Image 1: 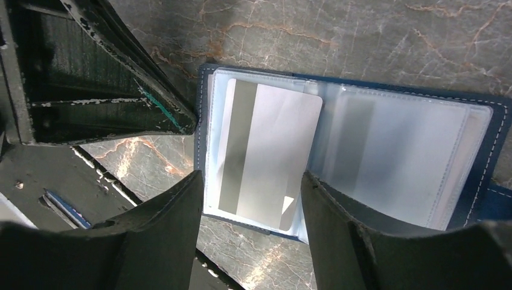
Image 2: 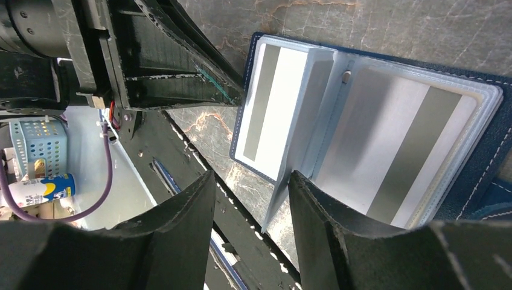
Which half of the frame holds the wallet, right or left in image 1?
right
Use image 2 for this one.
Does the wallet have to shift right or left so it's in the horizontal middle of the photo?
left
